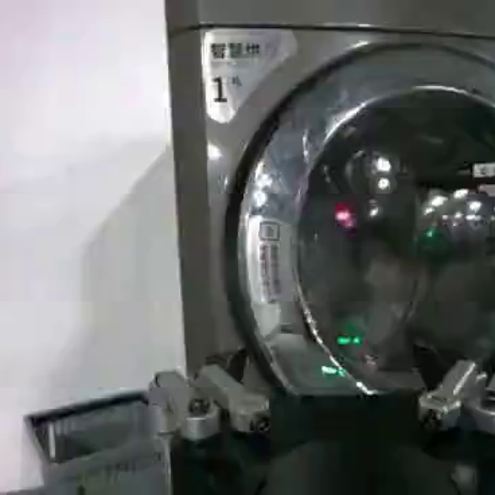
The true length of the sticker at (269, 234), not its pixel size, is 109 millimetres.
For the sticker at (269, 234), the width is 57 millimetres.
